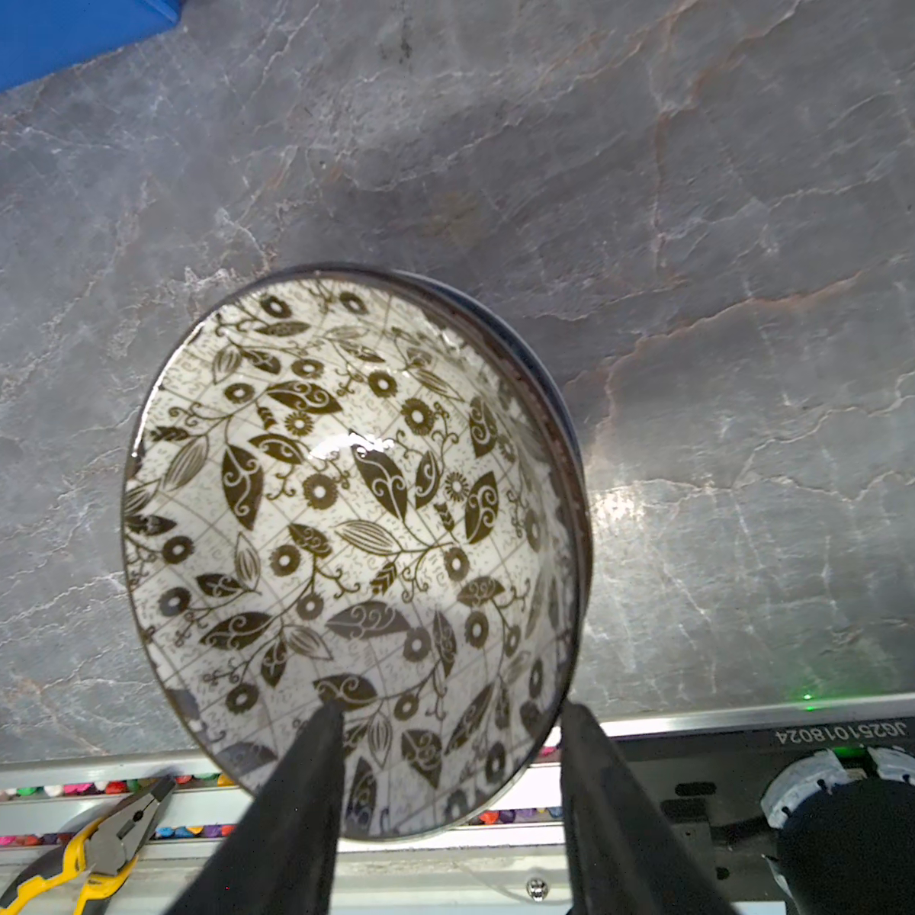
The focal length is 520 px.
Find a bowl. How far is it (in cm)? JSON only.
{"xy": [359, 519], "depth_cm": 16.2}
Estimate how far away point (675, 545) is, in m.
0.19
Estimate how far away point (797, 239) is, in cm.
16.2
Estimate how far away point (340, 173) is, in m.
0.18
